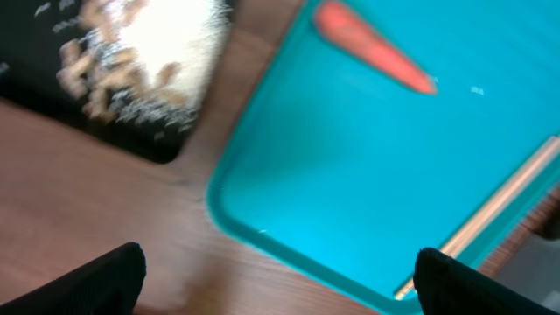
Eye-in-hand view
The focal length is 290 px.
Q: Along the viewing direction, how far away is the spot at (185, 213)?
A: Maybe 31.6 cm.
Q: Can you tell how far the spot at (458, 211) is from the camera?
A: About 30.9 cm.
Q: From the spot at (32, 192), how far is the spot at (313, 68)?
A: Looks like 33.1 cm.
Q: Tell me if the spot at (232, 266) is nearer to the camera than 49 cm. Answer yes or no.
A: yes
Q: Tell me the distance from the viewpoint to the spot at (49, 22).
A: Roughly 25.8 cm.
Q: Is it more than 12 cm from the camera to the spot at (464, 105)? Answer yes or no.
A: yes
